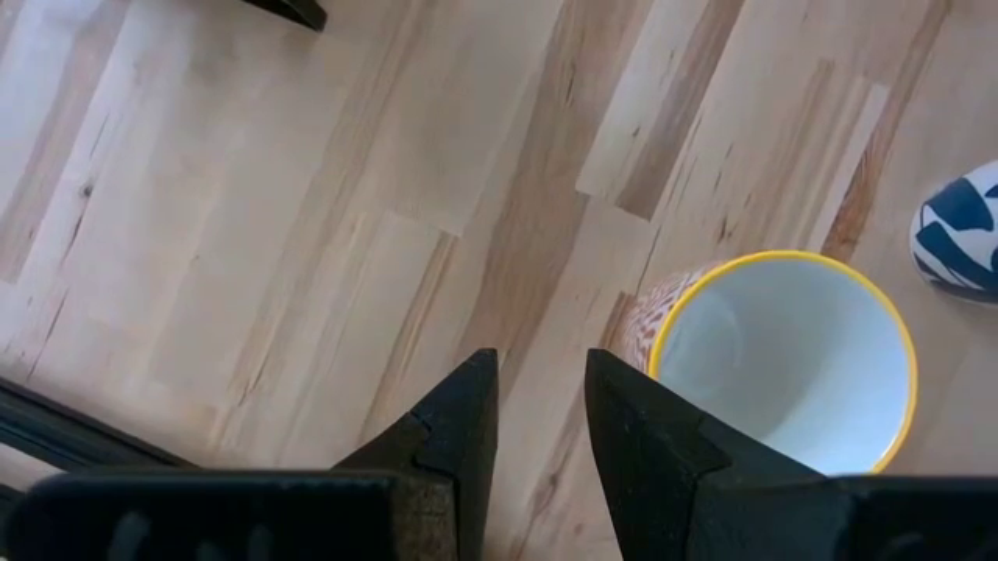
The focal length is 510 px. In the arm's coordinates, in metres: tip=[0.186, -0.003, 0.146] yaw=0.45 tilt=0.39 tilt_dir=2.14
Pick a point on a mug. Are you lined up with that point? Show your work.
Mug: pixel (955, 234)
Spot straight below the gripper: (537, 333)
Error right in the image ≈ 0.190 m
Error up in the image ≈ 0.047 m
Image right, in the arm's axes = (cos(yaw), sin(yaw)) = (cos(0.45), sin(0.45)) = (0.900, 0.435)
Image up, in the arm's axes = (-sin(yaw), cos(yaw)) = (-0.435, 0.900)
Move = error right × image right + error up × image up = 0.190 × (0.900, 0.435) + 0.047 × (-0.435, 0.900) = (0.151, 0.125) m
Goal = tip + move = (0.186, -0.003) + (0.151, 0.125) = (0.337, 0.122) m
Distance to move = √(0.151² + 0.125²) = 0.196 m
Lined up (within 0.02 m)? 0.196 ≥ 0.02, so no
